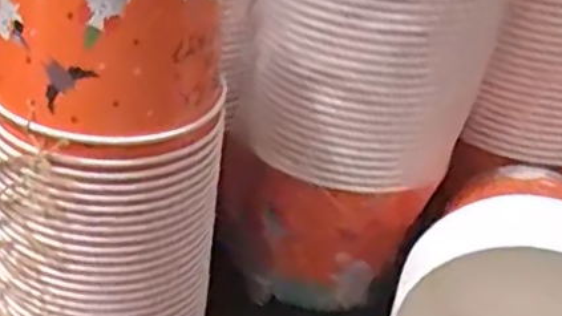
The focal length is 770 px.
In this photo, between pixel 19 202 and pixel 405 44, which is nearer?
pixel 19 202

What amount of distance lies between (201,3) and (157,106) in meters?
0.066

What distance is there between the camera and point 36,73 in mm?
439

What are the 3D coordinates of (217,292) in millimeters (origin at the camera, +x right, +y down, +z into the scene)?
(-58, 121, 691)

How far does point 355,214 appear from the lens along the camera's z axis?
64.3 centimetres

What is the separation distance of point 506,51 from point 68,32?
1.226ft

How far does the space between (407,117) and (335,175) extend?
0.073m

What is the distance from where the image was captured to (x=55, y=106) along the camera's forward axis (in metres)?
0.447

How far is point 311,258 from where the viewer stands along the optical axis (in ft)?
2.188

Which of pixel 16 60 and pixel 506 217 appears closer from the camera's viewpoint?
pixel 16 60

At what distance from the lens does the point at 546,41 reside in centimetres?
65.8

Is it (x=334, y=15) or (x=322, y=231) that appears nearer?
(x=334, y=15)

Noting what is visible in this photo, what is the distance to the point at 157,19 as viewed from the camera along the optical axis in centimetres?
43.4

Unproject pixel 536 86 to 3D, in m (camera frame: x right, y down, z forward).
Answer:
(0.200, -0.056, 0.674)

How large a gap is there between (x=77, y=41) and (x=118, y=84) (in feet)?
0.111

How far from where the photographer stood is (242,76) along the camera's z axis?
0.650 metres

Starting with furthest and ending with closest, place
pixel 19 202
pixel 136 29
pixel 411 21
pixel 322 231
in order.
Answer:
pixel 322 231 → pixel 411 21 → pixel 19 202 → pixel 136 29

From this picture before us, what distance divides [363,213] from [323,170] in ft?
0.161

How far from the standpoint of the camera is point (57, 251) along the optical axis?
1.616ft

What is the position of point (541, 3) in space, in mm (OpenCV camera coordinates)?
(193, -117, 643)

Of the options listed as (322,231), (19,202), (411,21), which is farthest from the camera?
(322,231)

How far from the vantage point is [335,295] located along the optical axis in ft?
2.246

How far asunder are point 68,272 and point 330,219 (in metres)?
0.233
